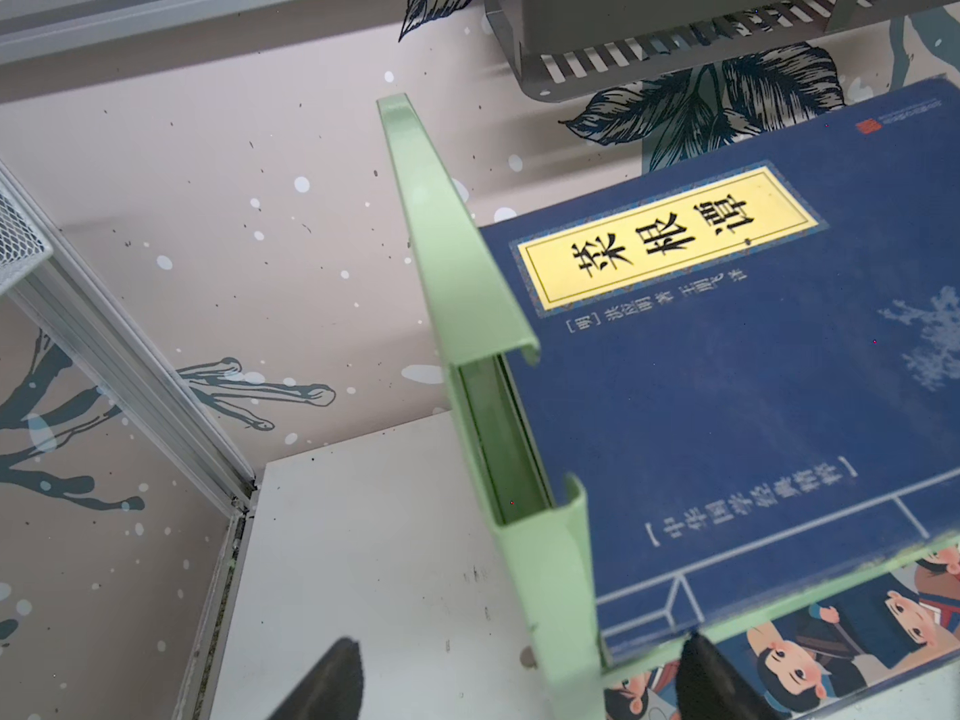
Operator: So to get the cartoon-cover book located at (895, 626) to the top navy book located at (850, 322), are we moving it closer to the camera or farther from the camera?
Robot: closer
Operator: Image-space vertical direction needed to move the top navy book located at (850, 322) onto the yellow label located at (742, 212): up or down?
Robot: up
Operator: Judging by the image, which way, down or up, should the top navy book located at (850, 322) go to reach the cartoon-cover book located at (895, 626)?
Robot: down
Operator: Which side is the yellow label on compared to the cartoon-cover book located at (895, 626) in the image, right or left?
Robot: left
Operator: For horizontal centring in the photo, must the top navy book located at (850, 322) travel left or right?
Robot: left
